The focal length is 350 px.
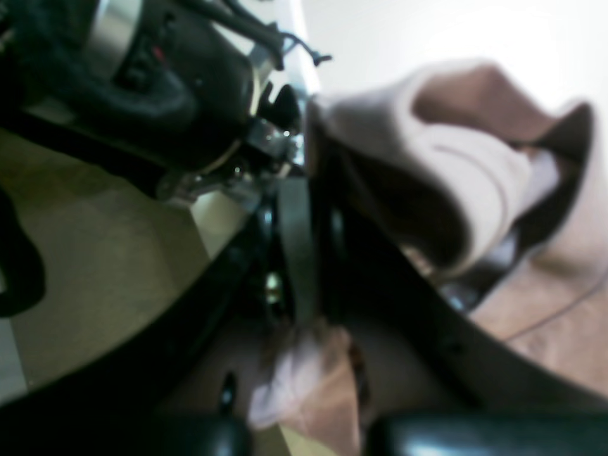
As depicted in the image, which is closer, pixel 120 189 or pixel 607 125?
pixel 607 125

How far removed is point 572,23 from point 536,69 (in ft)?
0.12

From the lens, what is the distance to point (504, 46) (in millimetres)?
220

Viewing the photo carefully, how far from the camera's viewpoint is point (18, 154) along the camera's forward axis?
1132 millimetres

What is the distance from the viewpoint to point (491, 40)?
0.22 m

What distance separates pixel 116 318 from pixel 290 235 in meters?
1.10

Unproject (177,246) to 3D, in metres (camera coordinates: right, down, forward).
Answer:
(-0.360, 0.053, 0.997)

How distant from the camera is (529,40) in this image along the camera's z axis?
0.22m

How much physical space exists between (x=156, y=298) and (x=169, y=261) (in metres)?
0.11

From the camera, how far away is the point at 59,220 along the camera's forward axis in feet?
3.53

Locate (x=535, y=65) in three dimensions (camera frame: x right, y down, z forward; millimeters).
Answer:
(147, -103, 215)

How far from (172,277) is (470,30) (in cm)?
94.9

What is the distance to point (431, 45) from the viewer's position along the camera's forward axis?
23.1 centimetres

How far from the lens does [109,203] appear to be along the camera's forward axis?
1.04m

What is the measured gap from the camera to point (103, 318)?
103.1 cm

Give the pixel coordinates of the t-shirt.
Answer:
(572,304)

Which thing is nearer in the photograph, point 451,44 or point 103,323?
point 451,44

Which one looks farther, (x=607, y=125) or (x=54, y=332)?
(x=54, y=332)
